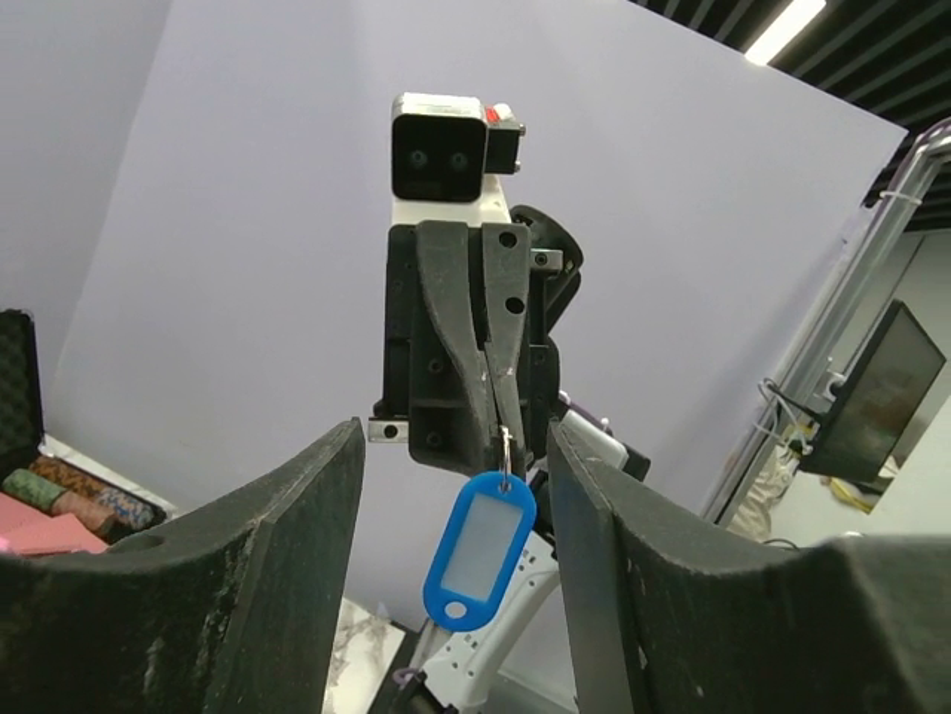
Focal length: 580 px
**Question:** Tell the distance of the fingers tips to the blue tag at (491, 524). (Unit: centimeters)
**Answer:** approximately 3.1 cm

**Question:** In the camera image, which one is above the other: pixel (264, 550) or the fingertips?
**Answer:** the fingertips

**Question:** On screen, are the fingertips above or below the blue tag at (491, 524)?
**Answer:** above

